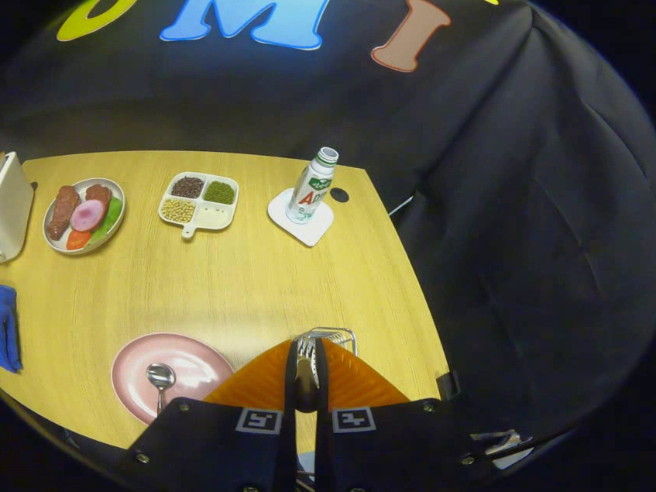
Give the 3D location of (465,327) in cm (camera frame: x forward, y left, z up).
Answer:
(70.7, -45.3, -30.3)

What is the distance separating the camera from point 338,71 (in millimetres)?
446

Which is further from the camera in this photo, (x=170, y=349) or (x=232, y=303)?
(x=232, y=303)

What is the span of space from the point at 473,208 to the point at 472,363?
57.7 centimetres

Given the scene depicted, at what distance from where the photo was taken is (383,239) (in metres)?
0.606

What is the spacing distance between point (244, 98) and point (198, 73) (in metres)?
0.131

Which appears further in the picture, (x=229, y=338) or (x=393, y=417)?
(x=229, y=338)

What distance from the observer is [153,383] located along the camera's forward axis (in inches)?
9.16

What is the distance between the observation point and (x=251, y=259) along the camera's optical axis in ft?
1.424

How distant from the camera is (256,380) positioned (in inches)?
3.63

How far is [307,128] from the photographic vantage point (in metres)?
0.587

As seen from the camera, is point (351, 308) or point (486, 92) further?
point (486, 92)

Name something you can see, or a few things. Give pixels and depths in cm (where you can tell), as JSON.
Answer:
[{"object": "fork", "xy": [305, 350]}, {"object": "spoon", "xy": [160, 380], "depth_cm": 24.1}, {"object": "bottle", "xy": [311, 186], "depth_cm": 45.0}]

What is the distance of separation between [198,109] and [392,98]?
0.479 meters

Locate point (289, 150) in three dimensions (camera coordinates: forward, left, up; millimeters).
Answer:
(640, 102, 297)

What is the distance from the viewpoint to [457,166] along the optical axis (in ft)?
2.298

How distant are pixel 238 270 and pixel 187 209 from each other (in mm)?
171

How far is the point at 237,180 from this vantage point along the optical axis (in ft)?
1.790
